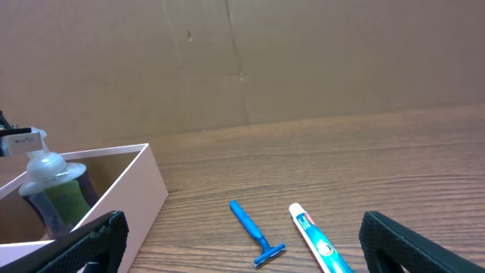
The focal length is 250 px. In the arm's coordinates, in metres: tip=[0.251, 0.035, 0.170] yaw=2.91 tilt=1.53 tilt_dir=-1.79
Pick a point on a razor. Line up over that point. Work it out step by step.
Razor: pixel (254, 230)
Spot straight below the gripper: below the picture
Error right in the picture ≈ -0.013 m
Error up in the picture ≈ 0.151 m
Picture right, in the arm's axes = (cos(yaw), sin(yaw)) = (cos(2.91), sin(2.91)) = (-0.973, 0.230)
Picture up, in the arm's axes = (-sin(yaw), cos(yaw)) = (-0.230, -0.973)
Move = error right × picture right + error up × picture up = -0.013 × (-0.973, 0.230) + 0.151 × (-0.230, -0.973) = (-0.022, -0.150) m
Target = tip + move = (0.251, 0.035) + (-0.022, -0.150) = (0.229, -0.115) m
Distance to move = √((-0.022)² + (-0.150)²) = 0.152 m
Lined up before the move (within 0.02 m)? 0.152 ≥ 0.02, so no
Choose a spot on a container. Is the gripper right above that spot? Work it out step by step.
Container: pixel (129, 198)
Spot straight below the gripper: below the picture
Error right in the picture ≈ -0.167 m
Error up in the picture ≈ 0.177 m
Picture right, in the arm's axes = (cos(yaw), sin(yaw)) = (cos(2.91), sin(2.91)) = (-0.973, 0.230)
Picture up, in the arm's axes = (-sin(yaw), cos(yaw)) = (-0.230, -0.973)
Move = error right × picture right + error up × picture up = -0.167 × (-0.973, 0.230) + 0.177 × (-0.230, -0.973) = (0.122, -0.211) m
Target = tip + move = (0.251, 0.035) + (0.122, -0.211) = (0.373, -0.176) m
Distance to move = √(0.122² + (-0.211)²) = 0.244 m
Lined up (within 0.02 m)? 0.244 ≥ 0.02, so no
